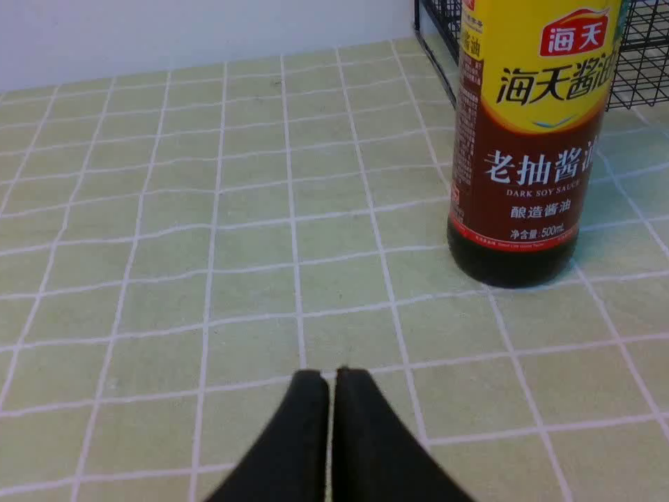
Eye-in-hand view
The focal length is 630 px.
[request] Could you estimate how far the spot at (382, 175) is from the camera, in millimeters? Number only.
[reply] 411
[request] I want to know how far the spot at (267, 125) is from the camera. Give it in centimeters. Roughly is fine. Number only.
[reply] 47
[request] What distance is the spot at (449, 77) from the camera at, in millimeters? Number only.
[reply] 499
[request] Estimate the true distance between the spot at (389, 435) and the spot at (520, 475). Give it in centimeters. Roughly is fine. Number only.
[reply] 18
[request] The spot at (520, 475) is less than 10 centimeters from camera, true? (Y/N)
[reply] N
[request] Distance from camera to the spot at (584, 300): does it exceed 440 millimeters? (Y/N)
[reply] N
